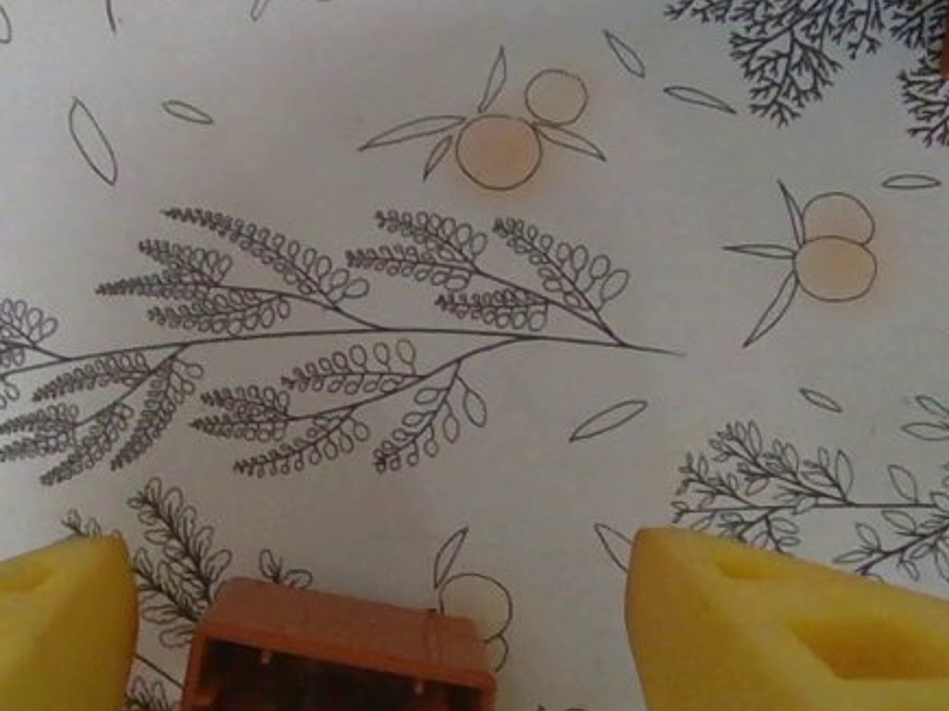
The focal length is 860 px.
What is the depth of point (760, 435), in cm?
11.2
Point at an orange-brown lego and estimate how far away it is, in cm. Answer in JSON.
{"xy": [315, 683], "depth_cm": 9.1}
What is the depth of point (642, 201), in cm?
11.5
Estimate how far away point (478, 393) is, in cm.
11.3
